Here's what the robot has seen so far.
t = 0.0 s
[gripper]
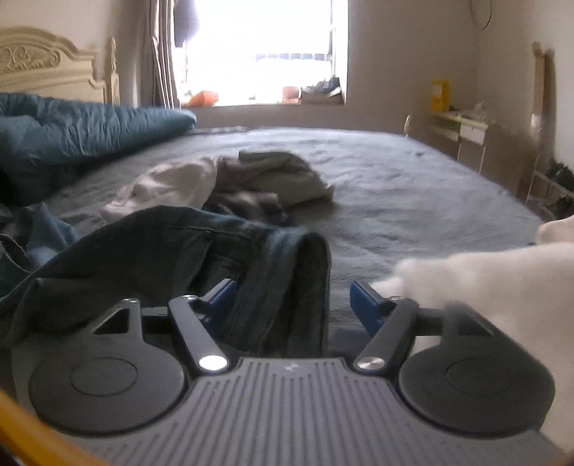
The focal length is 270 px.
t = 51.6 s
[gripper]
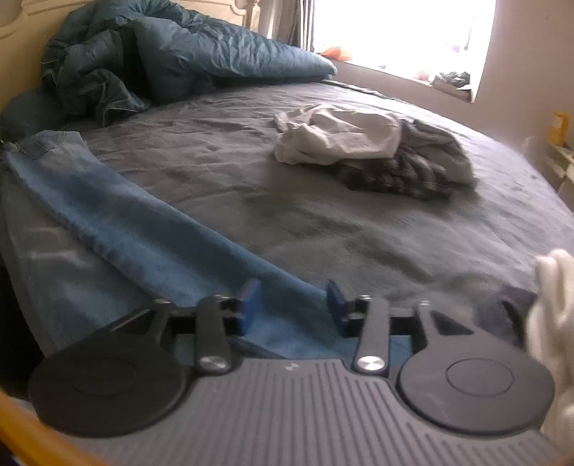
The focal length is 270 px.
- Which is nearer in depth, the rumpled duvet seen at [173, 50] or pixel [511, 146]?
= rumpled duvet seen at [173, 50]
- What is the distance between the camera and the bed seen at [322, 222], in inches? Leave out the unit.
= 13
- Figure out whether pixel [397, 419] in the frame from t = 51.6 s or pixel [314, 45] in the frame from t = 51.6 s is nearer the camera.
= pixel [397, 419] in the frame from t = 51.6 s
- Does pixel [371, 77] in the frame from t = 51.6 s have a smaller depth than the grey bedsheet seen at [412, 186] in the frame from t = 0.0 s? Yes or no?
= No
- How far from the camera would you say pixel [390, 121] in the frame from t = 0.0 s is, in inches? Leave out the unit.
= 75
